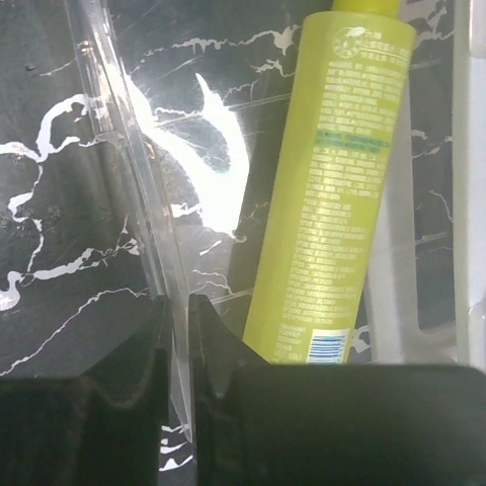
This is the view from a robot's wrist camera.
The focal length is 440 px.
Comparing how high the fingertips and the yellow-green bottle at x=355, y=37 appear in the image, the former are lower.
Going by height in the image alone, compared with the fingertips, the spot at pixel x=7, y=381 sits lower.
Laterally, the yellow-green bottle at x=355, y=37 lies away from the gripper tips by 62 millimetres to the right.
